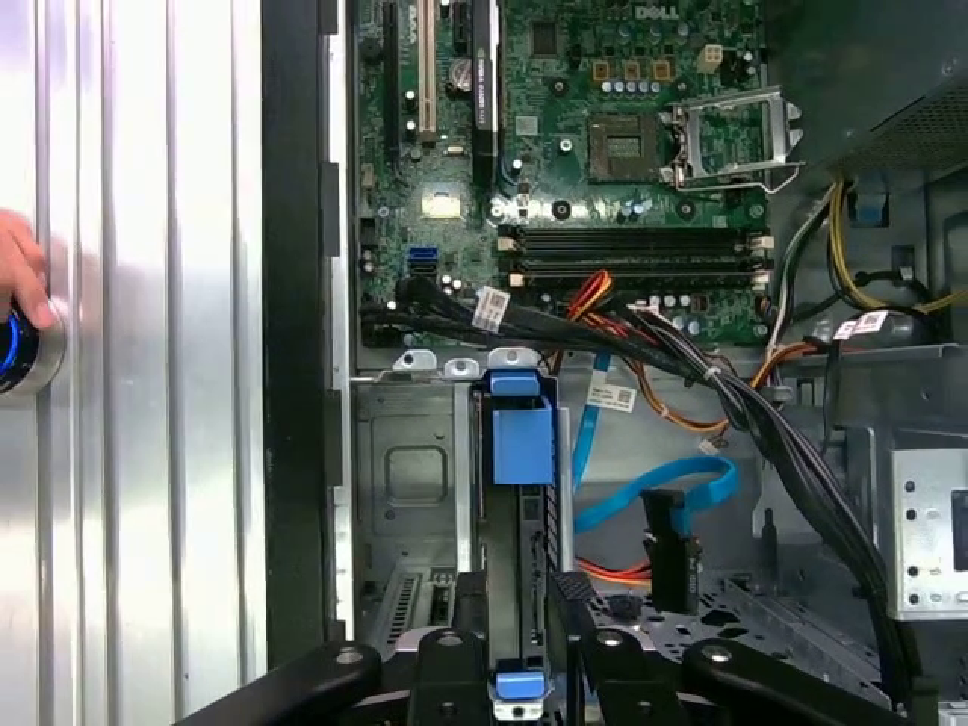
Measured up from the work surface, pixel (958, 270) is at 1.9 cm.
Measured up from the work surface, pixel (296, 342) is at 17.3 cm.
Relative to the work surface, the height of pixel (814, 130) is 5.2 cm.
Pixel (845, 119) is 7.5 cm above the work surface.
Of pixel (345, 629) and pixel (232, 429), pixel (232, 429) is lower.
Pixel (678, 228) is 1.9 cm above the work surface.
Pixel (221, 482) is 0.0 cm above the work surface.
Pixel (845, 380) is 8.2 cm above the work surface.
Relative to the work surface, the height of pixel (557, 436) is 14.5 cm.
